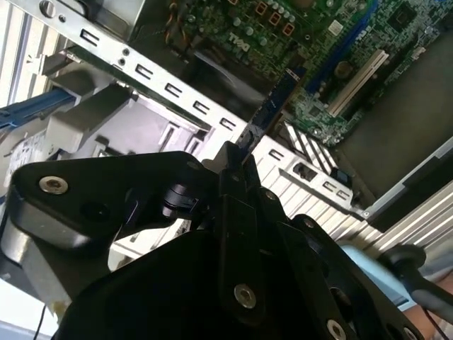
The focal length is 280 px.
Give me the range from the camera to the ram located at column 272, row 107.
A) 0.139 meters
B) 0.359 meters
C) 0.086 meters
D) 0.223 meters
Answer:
A)
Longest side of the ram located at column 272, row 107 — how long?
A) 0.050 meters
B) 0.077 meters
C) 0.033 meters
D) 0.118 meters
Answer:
A)
